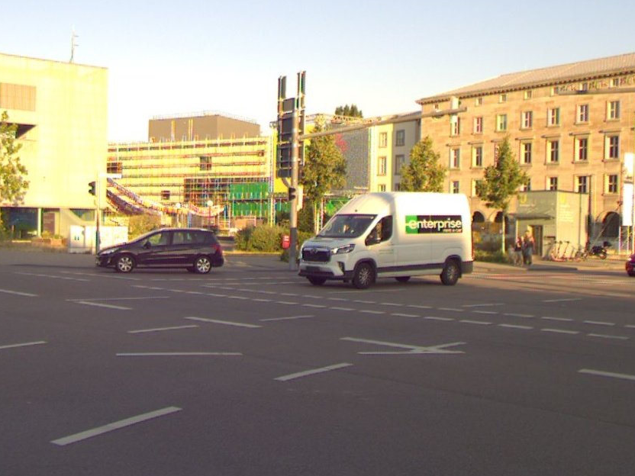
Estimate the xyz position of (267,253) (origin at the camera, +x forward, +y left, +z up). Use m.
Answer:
(39.13, 2.63, -0.79)

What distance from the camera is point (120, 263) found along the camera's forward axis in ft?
81.8

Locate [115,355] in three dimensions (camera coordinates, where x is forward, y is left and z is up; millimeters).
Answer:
(8381, 2303, -1302)

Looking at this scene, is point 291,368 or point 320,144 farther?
point 320,144

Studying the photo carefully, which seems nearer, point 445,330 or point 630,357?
point 630,357

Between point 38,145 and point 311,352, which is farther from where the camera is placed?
point 38,145

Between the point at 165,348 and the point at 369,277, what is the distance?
13.1m

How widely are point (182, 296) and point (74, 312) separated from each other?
4.31 m

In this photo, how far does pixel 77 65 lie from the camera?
5607cm

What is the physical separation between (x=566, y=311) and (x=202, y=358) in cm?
992

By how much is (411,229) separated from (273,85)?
39.3 ft

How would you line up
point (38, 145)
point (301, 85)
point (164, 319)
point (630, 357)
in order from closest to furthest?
point (630, 357)
point (164, 319)
point (301, 85)
point (38, 145)

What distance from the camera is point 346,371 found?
325 inches

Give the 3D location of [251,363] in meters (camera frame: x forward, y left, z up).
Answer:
(8.42, 0.74, -1.34)

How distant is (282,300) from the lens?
16.2m

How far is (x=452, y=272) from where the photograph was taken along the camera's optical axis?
24436 mm

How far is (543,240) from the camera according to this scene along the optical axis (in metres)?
51.1

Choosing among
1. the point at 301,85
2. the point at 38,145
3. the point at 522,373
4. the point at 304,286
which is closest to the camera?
the point at 522,373

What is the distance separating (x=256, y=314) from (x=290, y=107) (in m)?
19.1

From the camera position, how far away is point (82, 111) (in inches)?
2229

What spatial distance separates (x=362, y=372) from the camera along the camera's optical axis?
323 inches

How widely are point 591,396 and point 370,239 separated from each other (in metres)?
13.9

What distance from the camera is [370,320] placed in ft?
43.4
